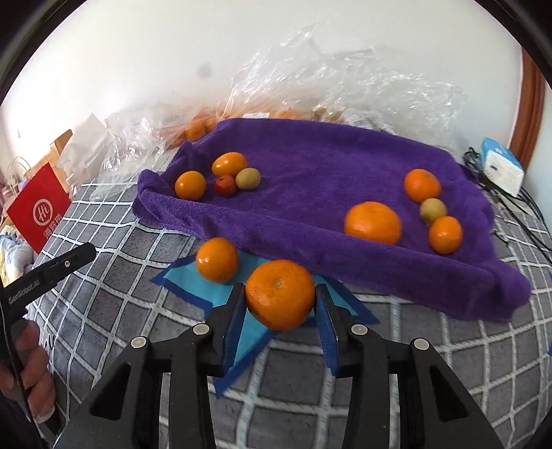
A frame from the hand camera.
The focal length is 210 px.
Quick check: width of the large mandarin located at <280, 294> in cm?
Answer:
Maybe 3.6 cm.
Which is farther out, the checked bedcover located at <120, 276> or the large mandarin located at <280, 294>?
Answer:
That would be the checked bedcover.
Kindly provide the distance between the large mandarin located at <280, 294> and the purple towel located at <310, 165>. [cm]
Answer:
They're about 17.9 cm apart.
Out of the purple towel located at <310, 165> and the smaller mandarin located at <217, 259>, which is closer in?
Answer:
The smaller mandarin is closer to the camera.
